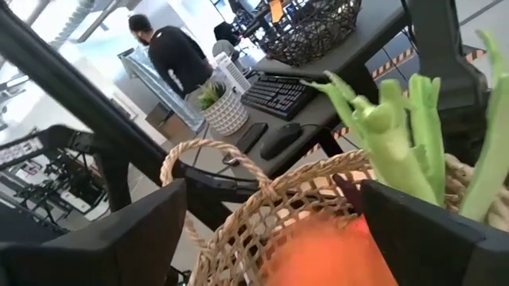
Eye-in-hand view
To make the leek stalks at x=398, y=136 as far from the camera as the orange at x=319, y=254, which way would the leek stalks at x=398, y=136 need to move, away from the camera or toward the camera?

away from the camera

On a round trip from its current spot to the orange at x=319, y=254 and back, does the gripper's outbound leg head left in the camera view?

no

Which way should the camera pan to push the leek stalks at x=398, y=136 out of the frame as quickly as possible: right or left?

left

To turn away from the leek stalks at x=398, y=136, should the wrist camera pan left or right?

left

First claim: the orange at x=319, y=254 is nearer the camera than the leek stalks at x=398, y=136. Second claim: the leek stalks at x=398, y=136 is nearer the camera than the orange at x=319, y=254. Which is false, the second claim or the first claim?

the first claim

